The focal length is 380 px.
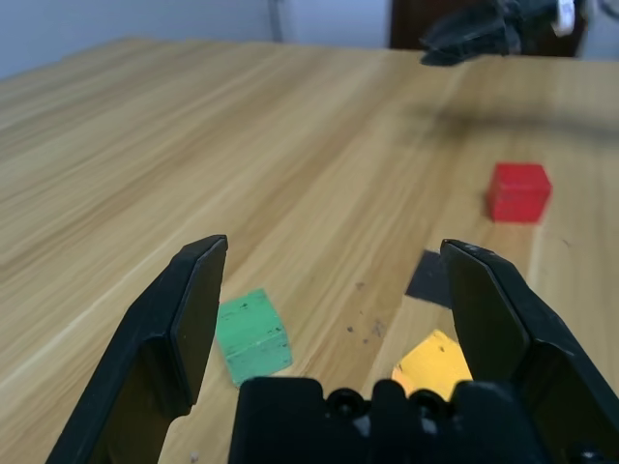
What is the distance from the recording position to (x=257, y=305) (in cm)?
24.3

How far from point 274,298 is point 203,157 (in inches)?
10.72

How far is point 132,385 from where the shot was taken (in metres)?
0.068

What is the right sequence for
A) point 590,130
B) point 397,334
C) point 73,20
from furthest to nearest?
point 73,20, point 590,130, point 397,334

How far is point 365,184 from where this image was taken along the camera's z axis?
0.412m

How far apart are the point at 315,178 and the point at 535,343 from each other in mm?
367

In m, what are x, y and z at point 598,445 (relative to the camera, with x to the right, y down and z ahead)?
(0.049, 0.036, 0.063)

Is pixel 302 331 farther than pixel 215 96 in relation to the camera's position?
No

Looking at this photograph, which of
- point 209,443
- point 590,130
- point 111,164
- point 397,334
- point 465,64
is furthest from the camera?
point 465,64

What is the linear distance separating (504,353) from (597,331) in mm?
221

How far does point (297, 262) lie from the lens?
0.329 meters

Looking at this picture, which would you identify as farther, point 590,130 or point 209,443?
point 590,130

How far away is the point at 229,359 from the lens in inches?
8.64

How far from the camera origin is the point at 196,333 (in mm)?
90

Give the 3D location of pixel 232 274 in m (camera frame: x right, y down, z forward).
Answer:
(-0.065, 0.036, 0.326)

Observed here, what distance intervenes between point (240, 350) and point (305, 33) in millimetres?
2298

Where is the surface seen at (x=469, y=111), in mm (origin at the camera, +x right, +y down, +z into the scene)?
(222, -166, 524)

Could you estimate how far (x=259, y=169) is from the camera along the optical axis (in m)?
0.460

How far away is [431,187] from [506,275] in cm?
31.6

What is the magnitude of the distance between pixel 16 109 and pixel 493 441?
0.938 meters

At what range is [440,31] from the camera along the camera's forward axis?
39.1 centimetres

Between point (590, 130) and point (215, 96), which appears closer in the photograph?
point (590, 130)

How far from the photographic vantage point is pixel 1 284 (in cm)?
34.2
